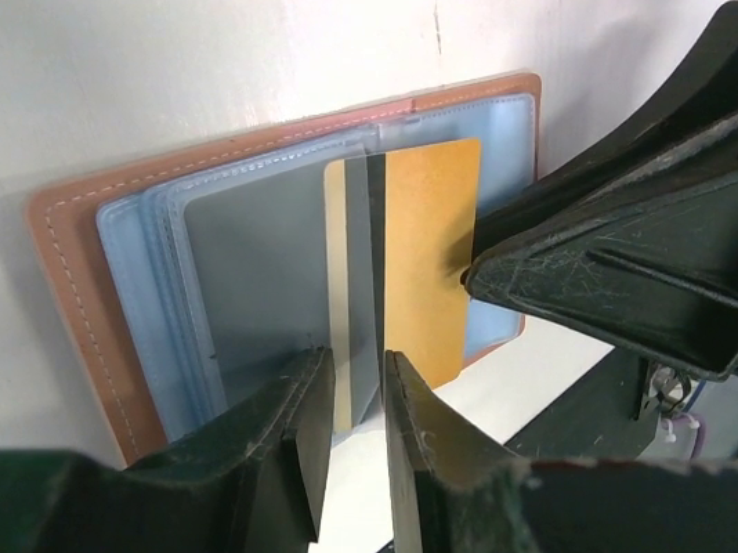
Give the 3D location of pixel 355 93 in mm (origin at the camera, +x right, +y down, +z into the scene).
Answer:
(-3, -48, 143)

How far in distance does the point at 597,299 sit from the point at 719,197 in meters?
0.042

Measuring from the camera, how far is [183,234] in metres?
0.116

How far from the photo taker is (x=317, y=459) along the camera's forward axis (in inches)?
4.87

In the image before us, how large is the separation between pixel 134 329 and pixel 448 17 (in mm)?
118

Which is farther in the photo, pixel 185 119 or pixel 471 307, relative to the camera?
pixel 471 307

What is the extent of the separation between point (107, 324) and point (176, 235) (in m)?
0.025

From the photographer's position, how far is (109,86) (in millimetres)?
107

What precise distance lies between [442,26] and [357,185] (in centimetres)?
5.5

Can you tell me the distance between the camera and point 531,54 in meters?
0.182

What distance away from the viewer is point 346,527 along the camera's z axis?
205 mm

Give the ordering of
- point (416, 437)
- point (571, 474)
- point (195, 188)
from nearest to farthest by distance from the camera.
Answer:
point (571, 474) → point (416, 437) → point (195, 188)

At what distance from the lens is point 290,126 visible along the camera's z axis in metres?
0.134

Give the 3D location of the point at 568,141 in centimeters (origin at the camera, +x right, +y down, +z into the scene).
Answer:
(7.8, -5.2, 21.1)

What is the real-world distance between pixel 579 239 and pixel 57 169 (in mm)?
129

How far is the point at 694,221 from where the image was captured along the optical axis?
15.0cm

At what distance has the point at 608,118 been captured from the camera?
0.735ft

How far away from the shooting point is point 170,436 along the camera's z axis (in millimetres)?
131

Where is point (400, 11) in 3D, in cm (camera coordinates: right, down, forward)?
(0.8, -6.9, 14.4)

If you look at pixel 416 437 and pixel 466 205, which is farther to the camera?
pixel 466 205

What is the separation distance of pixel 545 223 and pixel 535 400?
0.461 ft

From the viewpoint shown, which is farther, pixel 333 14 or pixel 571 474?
pixel 333 14

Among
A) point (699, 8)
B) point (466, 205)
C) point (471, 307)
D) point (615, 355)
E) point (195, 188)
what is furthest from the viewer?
point (615, 355)
